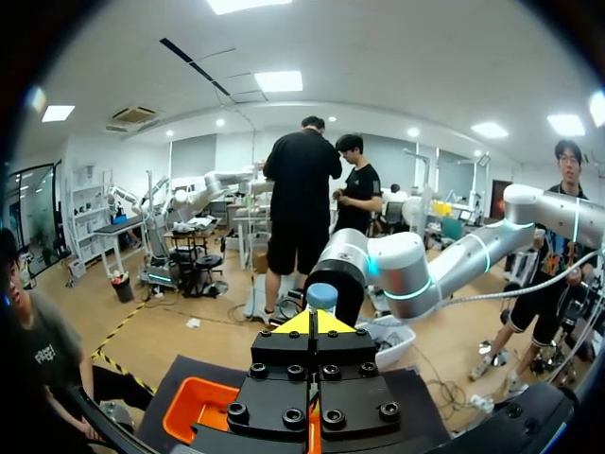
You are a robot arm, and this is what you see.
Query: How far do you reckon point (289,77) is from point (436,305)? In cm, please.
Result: About 270.0 cm, straight-line.
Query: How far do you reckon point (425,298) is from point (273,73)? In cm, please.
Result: About 263.0 cm, straight-line.
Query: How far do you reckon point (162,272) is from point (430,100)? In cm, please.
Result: About 427.0 cm, straight-line.
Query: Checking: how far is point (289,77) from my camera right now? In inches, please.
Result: About 75.2 in from the camera.
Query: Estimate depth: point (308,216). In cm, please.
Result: Roughly 125.5 cm from the viewpoint.
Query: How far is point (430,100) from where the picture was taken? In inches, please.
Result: I'd estimate 81.9 in.
